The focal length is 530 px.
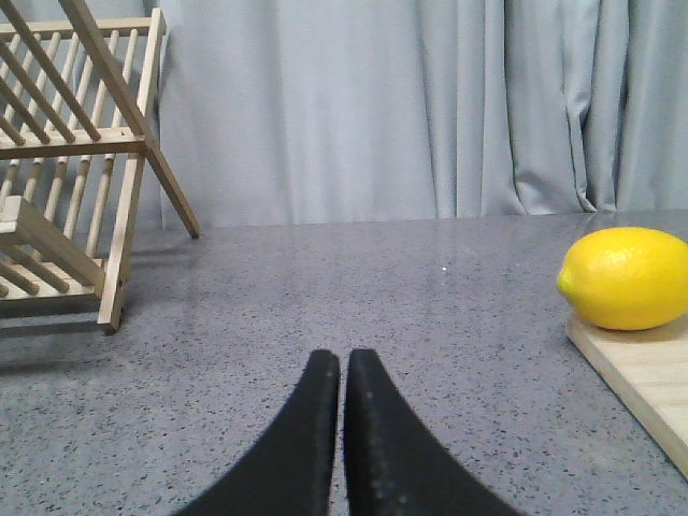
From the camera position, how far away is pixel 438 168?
71.8 centimetres

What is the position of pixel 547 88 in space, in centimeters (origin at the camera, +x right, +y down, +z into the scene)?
(24.8, -18.1, 65.4)

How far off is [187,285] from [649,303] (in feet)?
1.292

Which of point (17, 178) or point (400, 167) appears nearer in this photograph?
point (17, 178)

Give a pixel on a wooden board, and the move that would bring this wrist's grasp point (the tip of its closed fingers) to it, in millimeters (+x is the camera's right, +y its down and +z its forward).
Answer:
(645, 375), offset (165, 43, 176)

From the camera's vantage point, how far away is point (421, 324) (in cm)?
41.1

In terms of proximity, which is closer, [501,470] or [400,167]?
[501,470]

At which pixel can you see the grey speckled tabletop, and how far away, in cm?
(376, 289), 48.7 cm

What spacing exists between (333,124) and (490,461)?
0.526 meters

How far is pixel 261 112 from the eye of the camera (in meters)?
0.694

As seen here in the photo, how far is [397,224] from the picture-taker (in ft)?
2.317

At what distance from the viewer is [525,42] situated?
64.9 cm

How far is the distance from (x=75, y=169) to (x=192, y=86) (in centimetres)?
21.9

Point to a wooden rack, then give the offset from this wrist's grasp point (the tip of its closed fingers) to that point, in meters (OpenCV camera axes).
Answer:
(75, 161), offset (-0.253, -0.103, 0.388)

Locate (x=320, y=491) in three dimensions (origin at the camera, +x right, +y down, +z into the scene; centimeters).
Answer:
(-0.3, 3.2, 6.7)

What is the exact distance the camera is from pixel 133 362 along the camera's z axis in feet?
1.241

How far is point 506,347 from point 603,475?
124mm

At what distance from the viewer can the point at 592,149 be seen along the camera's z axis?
682 mm

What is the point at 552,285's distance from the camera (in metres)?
0.472

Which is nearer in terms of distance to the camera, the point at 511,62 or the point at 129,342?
the point at 129,342

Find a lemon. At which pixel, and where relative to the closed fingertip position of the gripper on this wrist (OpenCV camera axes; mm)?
[626,278], offset (165, -8, 197)
